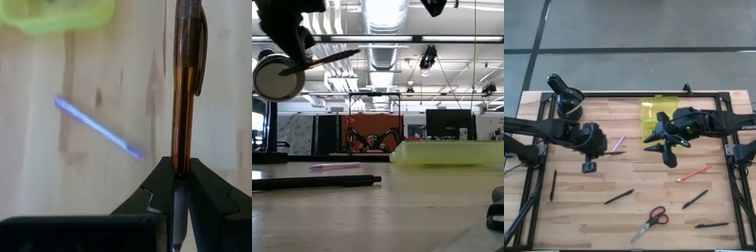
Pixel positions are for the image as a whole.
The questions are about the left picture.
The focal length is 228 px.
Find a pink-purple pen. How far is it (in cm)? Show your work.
Location: (98, 127)
Edge pixels: (54, 98), (142, 158)
Size in pixels = sqrt((142 - 54)^2 + (158 - 98)^2) = 107 px
Real size ≈ 13.4 cm
Distance = focal length * real size / size in pixels = 228 * 13.4 / 107 = 28.6 cm
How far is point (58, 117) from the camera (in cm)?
28.5
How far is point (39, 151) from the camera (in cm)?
28.1
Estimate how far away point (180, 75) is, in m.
0.096
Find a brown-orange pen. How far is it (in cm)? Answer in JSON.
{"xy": [183, 78], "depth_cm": 9.6}
